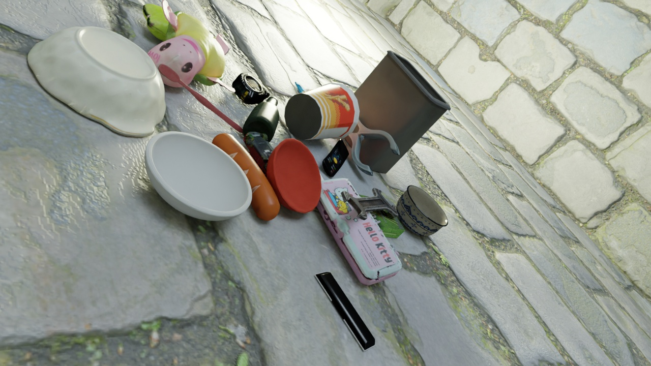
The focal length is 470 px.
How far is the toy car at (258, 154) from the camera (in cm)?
78.3
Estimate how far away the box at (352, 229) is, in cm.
77.5
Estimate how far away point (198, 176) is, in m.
0.590
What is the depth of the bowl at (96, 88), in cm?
65.9
